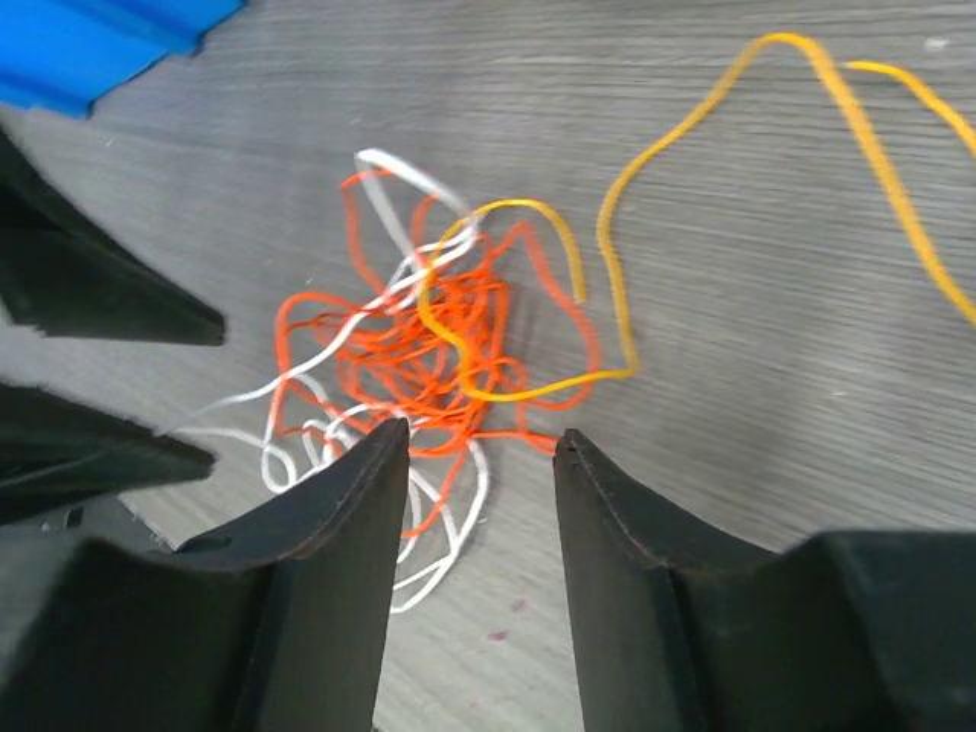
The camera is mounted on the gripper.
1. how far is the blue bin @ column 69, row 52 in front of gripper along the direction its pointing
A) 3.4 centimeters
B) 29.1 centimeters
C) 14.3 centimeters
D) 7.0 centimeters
B)
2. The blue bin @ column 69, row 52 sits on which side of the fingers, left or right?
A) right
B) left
B)
